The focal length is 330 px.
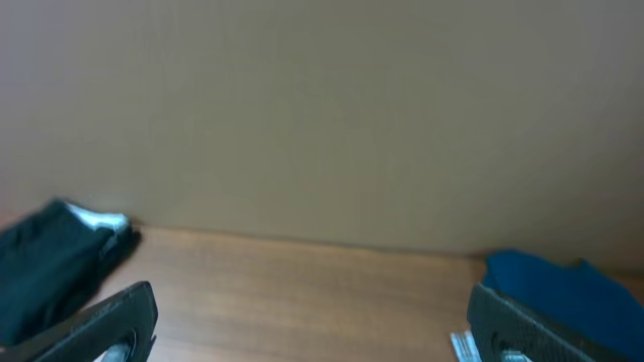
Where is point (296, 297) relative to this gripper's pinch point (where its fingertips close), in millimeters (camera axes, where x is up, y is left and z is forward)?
(-160, 37, 448)

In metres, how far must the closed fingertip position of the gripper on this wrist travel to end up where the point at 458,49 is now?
0.382

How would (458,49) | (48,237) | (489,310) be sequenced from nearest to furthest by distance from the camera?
1. (489,310)
2. (458,49)
3. (48,237)

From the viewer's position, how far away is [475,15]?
35.6 centimetres

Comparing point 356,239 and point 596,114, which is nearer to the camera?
point 596,114

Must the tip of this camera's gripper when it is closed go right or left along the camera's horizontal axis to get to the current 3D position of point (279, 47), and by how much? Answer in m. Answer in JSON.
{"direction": "left", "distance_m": 0.050}

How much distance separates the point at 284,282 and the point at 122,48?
17.17 inches

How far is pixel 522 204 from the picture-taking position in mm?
515

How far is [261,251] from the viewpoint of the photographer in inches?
24.76

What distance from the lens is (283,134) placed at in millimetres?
500

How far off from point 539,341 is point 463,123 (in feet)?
1.386

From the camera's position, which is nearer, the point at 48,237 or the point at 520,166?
the point at 520,166

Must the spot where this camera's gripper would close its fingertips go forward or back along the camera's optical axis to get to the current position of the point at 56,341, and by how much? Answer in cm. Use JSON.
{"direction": "back", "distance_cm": 3.5}

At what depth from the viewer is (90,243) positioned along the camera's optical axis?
57.9 cm

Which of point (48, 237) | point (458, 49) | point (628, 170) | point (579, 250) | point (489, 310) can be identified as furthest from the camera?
point (48, 237)

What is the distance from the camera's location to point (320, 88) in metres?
0.444

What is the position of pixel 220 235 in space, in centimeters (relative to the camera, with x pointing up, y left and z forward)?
(-11.4, 20.1, 66.9)

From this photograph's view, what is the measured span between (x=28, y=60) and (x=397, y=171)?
584mm

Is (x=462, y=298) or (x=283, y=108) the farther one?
(x=462, y=298)

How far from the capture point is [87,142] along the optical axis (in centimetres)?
57.3

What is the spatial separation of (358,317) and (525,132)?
362 mm

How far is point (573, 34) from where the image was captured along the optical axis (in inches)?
13.94

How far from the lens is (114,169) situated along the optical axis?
0.604 m

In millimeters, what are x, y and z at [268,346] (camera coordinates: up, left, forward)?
(-243, 74, 474)

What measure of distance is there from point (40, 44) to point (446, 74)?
0.566 meters

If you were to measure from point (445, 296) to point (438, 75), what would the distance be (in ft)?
1.162

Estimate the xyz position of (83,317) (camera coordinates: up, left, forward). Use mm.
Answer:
(-29, 51, 69)
